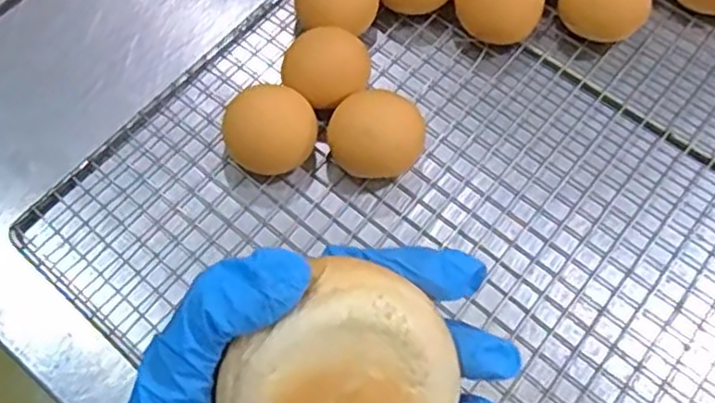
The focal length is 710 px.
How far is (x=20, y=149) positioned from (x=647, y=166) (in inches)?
20.79

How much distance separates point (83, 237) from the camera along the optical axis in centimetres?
55.1

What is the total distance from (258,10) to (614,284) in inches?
15.29

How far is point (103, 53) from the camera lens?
0.625 metres

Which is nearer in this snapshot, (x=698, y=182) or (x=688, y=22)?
(x=698, y=182)

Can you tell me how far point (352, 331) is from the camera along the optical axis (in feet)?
0.683

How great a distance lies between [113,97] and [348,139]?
0.214 metres

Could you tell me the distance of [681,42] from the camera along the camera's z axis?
678 mm

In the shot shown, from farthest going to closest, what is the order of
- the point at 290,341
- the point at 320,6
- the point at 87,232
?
the point at 320,6 > the point at 87,232 > the point at 290,341

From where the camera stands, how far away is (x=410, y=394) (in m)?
0.220

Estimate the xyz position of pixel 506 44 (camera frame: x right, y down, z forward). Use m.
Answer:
(0.132, -0.142, 0.651)

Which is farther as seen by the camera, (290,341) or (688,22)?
(688,22)

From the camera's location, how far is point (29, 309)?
529mm

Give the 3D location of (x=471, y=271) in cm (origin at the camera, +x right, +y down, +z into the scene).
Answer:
(3.5, 2.2, 23.0)

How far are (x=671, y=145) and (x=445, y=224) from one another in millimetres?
210

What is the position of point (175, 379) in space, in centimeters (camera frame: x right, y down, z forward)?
(-5.6, 5.4, 21.4)

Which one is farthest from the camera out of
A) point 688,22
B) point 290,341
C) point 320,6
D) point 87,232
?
point 688,22

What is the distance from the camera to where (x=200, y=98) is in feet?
2.018

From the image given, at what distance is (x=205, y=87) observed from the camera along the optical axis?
0.620 meters

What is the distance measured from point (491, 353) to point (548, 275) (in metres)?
0.353

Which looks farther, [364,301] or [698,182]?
[698,182]

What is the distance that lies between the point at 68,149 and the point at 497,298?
36.8 centimetres

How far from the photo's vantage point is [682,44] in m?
0.677
